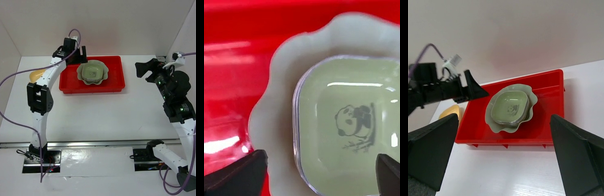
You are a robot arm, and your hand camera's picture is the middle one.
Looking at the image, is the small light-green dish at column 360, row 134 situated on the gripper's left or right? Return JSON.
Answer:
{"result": "right"}
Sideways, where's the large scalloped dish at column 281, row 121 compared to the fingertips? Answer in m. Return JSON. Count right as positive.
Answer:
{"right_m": -0.041}
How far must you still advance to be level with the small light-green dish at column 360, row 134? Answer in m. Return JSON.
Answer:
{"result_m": 0.105}
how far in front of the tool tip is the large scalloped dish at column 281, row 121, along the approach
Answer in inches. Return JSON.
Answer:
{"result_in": 2.8}
